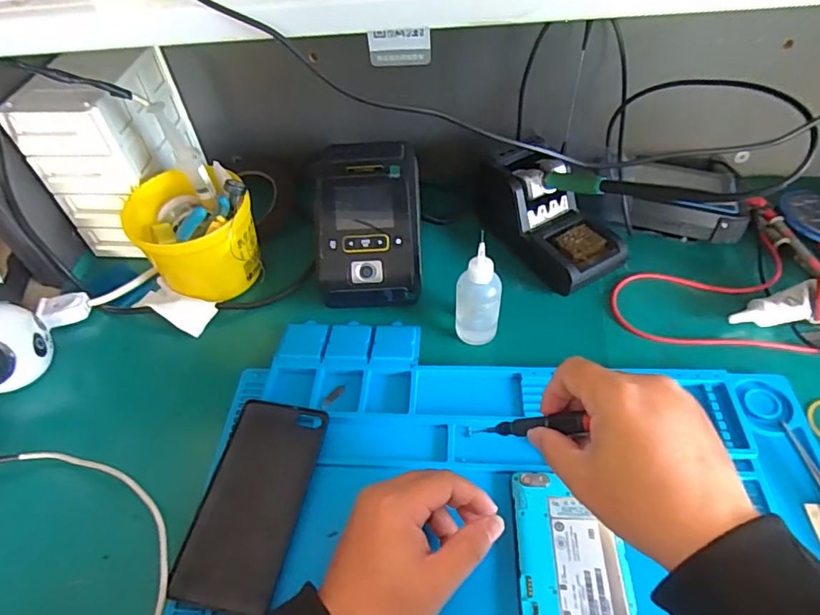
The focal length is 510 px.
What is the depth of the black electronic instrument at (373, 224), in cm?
48.0
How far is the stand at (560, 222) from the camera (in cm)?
49.7
